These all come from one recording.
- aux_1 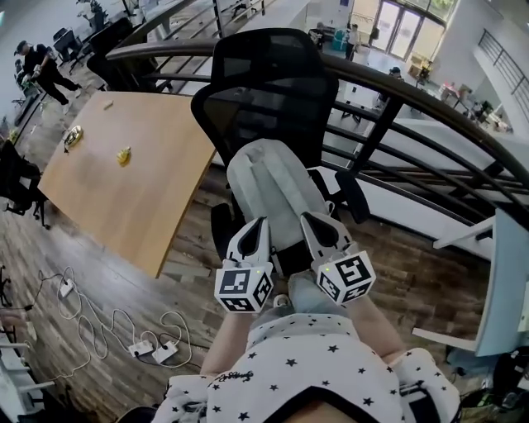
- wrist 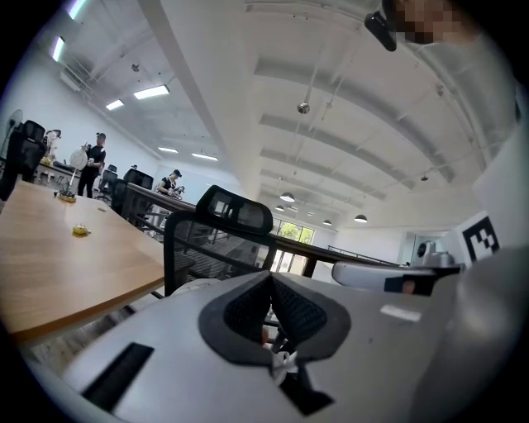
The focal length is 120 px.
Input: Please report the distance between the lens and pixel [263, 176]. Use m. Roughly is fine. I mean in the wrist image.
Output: 5.6 meters.
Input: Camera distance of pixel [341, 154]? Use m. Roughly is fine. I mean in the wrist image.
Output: 3.2 meters.
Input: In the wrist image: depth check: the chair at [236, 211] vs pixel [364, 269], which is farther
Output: The chair at [236, 211].
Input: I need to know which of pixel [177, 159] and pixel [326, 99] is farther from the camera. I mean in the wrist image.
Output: Pixel [177, 159].
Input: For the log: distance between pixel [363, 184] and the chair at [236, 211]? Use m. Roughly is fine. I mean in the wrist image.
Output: 5.5 meters.
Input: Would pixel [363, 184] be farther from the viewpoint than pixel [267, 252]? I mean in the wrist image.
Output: Yep.
